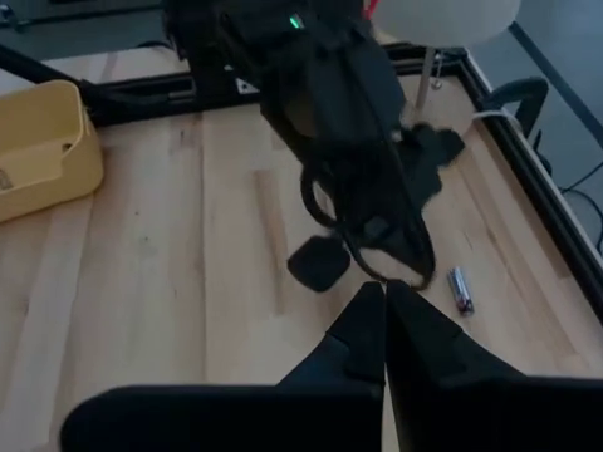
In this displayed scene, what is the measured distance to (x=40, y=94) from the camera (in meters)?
0.545

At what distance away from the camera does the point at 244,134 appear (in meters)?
0.573

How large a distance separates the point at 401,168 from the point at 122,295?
0.328 metres

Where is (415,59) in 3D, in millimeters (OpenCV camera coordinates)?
(177, -259, 626)

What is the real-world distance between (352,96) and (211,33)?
1.149ft

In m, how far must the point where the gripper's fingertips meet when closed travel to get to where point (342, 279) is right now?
0.329

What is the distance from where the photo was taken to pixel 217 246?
0.471 meters

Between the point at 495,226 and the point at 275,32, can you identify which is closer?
the point at 275,32

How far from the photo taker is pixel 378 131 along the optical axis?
0.830 feet

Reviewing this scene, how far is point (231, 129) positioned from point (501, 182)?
14.35 inches

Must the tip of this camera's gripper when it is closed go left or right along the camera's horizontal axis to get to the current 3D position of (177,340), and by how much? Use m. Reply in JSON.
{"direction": "left", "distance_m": 0.140}

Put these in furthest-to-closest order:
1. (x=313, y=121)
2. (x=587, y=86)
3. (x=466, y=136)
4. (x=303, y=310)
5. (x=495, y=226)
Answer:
(x=587, y=86) > (x=466, y=136) > (x=495, y=226) > (x=303, y=310) > (x=313, y=121)

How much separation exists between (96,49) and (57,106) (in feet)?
6.451

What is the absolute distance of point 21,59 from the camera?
524 millimetres

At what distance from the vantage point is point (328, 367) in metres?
0.063

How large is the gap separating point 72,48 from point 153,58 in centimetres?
193.8

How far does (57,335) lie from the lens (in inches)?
16.81

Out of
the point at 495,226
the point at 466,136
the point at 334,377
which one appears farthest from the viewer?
the point at 466,136

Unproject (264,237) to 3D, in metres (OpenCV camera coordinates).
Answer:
(-0.041, 0.014, 0.473)

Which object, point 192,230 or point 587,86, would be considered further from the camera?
point 587,86

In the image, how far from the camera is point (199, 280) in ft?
1.471

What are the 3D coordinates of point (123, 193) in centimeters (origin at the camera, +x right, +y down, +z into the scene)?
(-22.0, -4.0, 52.9)

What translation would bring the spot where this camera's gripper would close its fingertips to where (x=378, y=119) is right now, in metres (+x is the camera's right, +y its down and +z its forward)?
(0.029, -0.085, 0.143)

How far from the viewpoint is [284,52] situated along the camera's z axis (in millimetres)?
287

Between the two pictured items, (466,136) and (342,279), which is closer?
(342,279)

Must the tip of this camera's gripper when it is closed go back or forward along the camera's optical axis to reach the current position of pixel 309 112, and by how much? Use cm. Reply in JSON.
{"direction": "forward", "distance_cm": 14.4}
